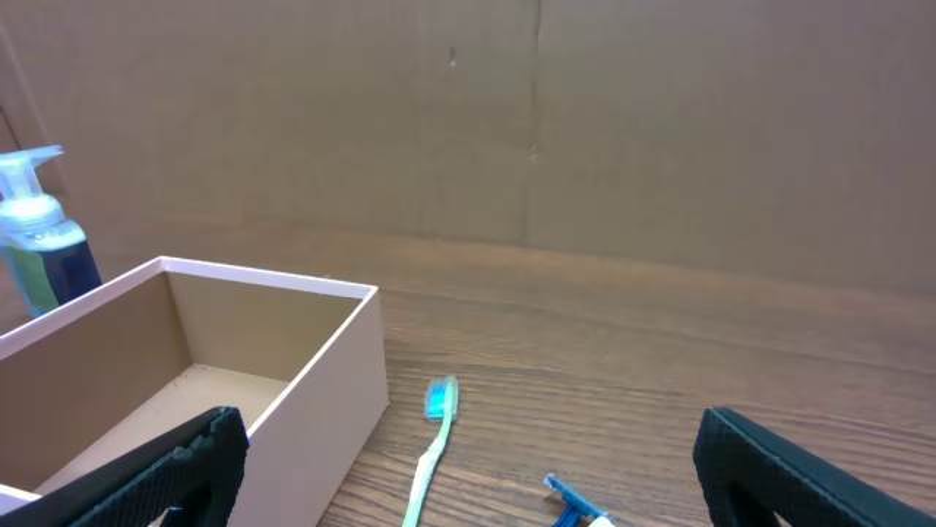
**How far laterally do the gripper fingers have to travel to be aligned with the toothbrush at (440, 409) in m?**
left: 0.019 m

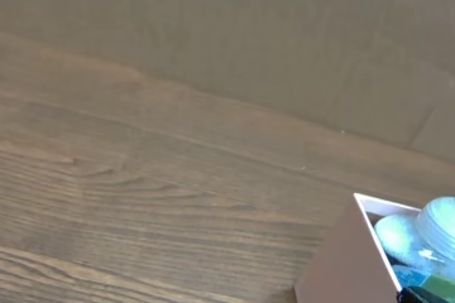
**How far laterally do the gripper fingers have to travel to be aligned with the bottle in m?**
right: 0.144 m

